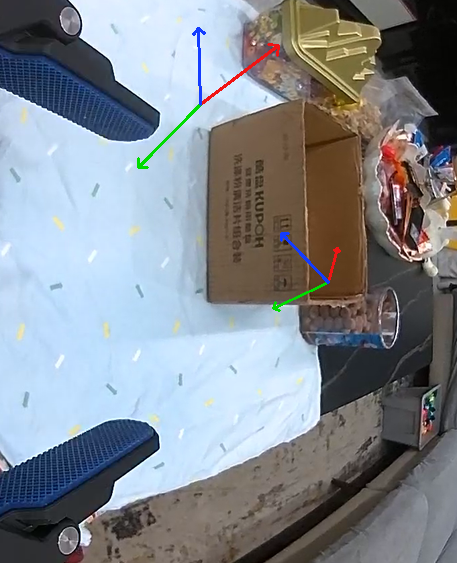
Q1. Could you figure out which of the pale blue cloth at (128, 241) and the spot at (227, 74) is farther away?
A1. The spot at (227, 74).

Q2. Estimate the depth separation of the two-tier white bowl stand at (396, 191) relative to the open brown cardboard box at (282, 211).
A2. 0.27 m behind.

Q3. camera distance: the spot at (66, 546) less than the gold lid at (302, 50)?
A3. yes

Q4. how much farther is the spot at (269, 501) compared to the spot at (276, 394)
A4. The spot at (269, 501) is farther by 0.60 m.

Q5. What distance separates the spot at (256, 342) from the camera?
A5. The spot at (256, 342) sits about 0.59 m away.

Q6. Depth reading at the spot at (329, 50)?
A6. It's 0.55 m away.

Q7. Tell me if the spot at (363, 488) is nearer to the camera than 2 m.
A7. yes

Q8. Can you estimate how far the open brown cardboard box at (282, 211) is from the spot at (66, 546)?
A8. About 0.40 m.

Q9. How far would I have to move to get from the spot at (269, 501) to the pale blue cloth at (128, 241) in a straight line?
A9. It comes to 1.10 m.

